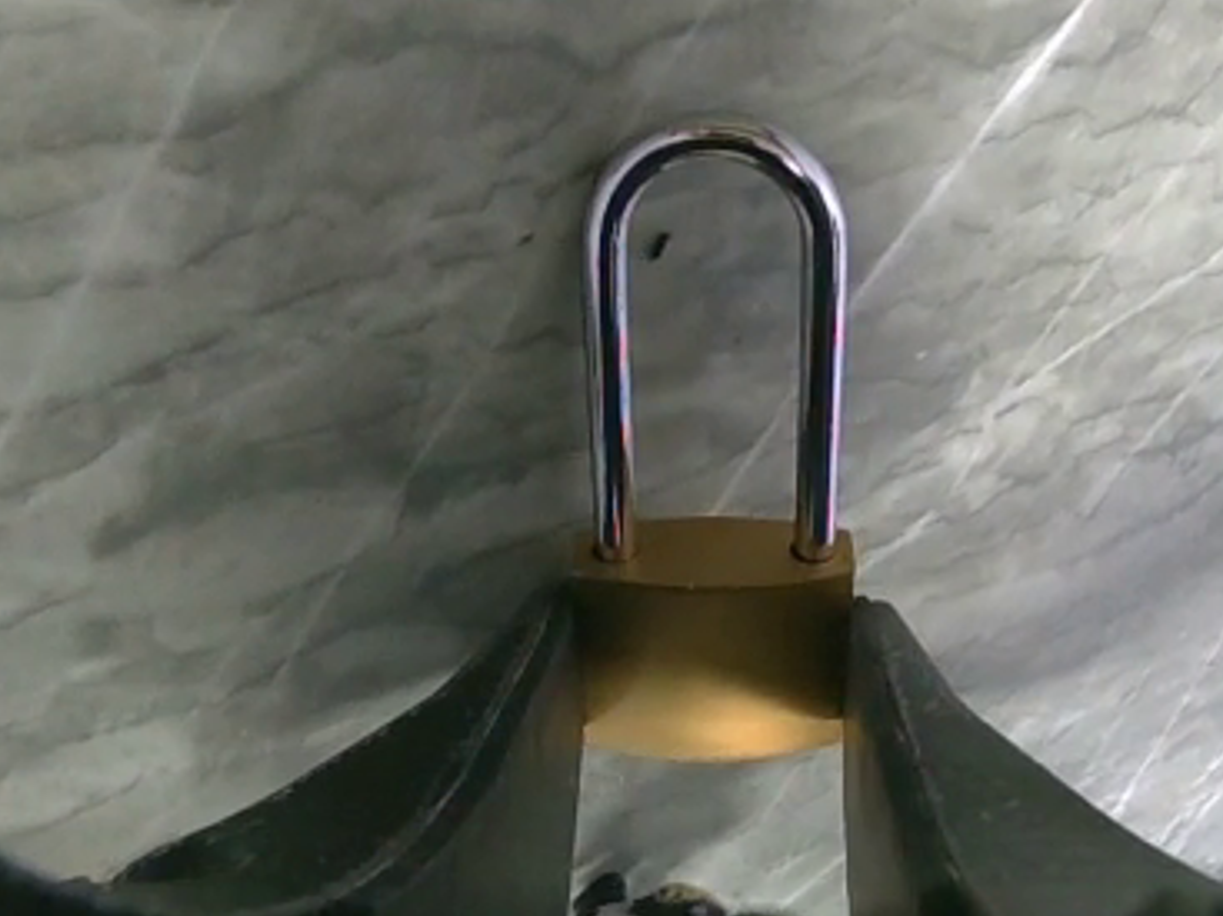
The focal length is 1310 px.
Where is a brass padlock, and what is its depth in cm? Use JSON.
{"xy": [708, 681], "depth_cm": 11.3}
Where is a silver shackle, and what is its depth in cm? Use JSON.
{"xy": [748, 141], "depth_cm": 11.7}
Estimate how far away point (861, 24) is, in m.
0.122
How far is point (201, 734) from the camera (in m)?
0.134
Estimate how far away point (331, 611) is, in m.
0.132
